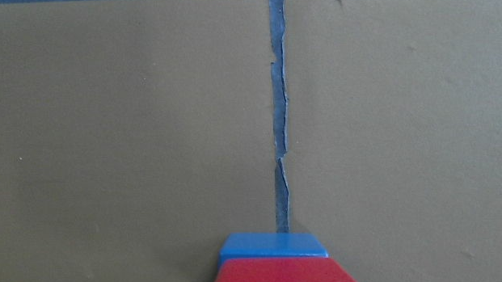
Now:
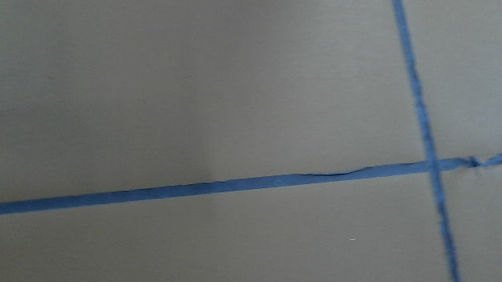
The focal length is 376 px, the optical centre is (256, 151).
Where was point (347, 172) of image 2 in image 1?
out of view
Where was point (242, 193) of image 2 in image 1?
[2, 7]
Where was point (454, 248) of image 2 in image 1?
[291, 100]
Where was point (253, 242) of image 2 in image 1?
[11, 74]
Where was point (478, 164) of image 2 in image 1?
out of view
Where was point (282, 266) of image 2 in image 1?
[48, 108]
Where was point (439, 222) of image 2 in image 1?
[274, 63]
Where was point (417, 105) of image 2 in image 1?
out of view
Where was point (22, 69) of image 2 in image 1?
out of view
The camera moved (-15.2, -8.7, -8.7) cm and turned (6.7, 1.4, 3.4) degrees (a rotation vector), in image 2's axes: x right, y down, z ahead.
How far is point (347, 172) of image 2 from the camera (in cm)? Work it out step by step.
Match in image 1: out of view, so can't triangulate
Estimated depth ≈ 32.2 cm
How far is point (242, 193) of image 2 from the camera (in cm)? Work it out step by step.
Match in image 1: (2, 7)
Lens distortion: small
Without the rotation = (2, 7) rotated by (-6.7, -1.4, -3.4) degrees = (-9, 69)
Parallax in x = -9 − 242 = -251 px
Pixels from centre = -9 − 256 = -265 px
Depth = (focal length × move right − pixels from centre × move ahead) ÷ parallax = (376 × (-15.2) − (-265) × (-8.7)) ÷ (-251) = (-5715.2 − 2305.5) ÷ (-251) = -8020.7 ÷ (-251) = 32.0 cm
